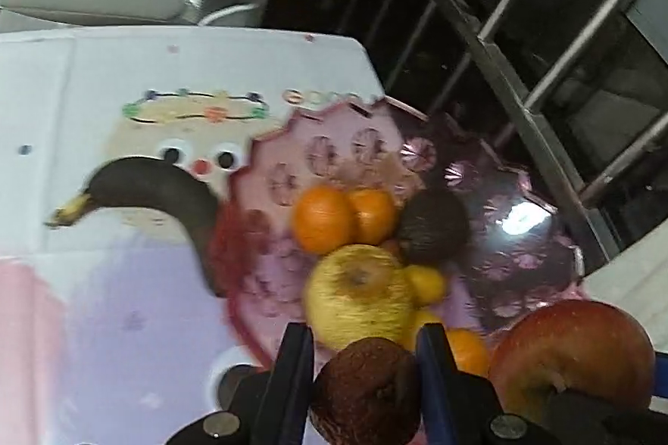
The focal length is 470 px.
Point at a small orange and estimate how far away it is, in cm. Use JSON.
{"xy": [324, 218], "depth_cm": 29.6}
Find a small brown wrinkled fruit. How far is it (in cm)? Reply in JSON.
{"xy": [366, 393], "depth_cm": 10.4}
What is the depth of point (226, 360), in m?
0.28
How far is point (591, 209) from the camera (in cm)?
40.0
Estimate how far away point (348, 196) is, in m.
0.31
